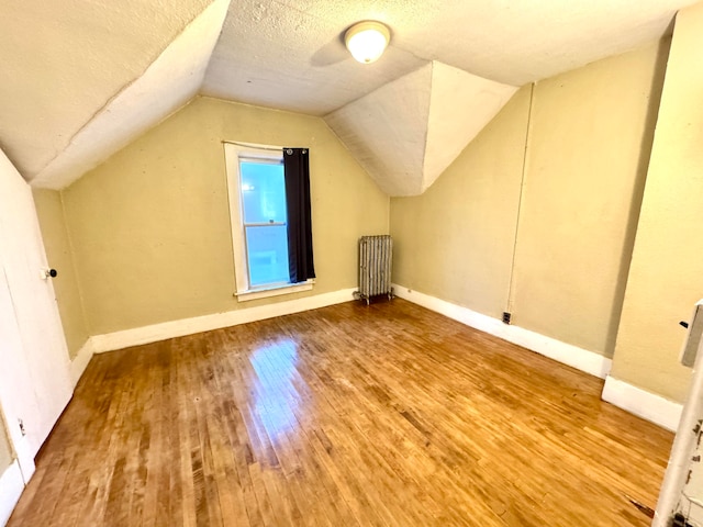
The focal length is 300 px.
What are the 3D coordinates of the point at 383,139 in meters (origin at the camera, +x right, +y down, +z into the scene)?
(0.34, -1.31, 3.14)

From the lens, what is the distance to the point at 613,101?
204 centimetres

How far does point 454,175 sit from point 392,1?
1962mm

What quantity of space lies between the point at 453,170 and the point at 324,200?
1506 mm

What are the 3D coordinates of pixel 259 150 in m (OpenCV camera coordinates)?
(-0.98, -1.21, 3.17)

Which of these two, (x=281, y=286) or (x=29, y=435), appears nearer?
(x=29, y=435)

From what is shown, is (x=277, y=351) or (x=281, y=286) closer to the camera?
(x=277, y=351)

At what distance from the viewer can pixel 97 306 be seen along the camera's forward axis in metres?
2.59

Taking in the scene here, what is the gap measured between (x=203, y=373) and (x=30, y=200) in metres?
1.59

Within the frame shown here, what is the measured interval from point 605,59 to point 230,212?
331 cm

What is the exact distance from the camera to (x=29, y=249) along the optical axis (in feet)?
5.68

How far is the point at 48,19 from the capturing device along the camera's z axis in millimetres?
968

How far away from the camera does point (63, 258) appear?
228 cm

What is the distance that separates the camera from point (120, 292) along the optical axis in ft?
8.75

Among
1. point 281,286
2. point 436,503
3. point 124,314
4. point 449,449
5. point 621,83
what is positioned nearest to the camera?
point 436,503

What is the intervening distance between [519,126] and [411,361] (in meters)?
2.24

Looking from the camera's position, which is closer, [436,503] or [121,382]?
[436,503]

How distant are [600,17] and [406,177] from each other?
2.01m

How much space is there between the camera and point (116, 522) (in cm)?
123

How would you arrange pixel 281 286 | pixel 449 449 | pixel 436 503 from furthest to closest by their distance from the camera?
pixel 281 286
pixel 449 449
pixel 436 503

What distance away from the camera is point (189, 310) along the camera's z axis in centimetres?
299

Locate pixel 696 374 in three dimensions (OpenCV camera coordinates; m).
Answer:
(0.65, 0.21, 0.55)

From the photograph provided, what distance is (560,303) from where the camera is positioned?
2.43 meters
